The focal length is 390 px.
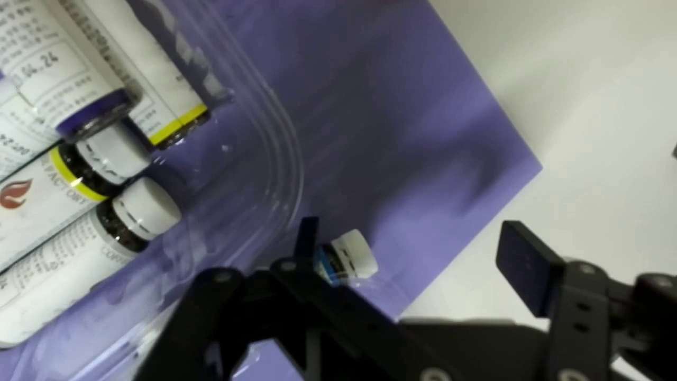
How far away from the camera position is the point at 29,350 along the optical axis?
0.529 feet

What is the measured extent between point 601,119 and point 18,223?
27.1 centimetres

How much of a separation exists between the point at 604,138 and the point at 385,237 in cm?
13.9

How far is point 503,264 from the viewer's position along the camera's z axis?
0.160 metres

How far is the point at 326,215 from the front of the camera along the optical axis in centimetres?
18.4

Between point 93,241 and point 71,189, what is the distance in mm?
20

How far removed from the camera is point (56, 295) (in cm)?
13.7

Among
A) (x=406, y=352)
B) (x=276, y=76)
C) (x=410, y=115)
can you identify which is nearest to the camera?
(x=406, y=352)

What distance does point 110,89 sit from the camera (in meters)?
0.116

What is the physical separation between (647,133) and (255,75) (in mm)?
225

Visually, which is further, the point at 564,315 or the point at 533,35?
the point at 533,35

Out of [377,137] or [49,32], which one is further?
[377,137]

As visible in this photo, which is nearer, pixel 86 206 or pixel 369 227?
pixel 86 206

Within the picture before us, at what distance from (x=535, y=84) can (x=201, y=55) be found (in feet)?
0.529

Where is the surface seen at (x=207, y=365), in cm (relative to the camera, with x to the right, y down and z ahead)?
(-2.7, 3.6, 8.0)

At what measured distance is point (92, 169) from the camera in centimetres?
12.9

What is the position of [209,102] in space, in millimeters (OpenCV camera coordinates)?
(-54, -37, 159)

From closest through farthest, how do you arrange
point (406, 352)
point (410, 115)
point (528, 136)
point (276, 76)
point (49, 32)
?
1. point (406, 352)
2. point (49, 32)
3. point (276, 76)
4. point (410, 115)
5. point (528, 136)

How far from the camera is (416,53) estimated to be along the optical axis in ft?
0.585

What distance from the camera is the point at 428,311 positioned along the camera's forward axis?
214mm

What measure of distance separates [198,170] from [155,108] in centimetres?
4.2

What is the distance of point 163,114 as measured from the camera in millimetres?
126

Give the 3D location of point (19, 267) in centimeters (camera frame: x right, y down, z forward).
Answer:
(-11.0, 2.6, 13.3)
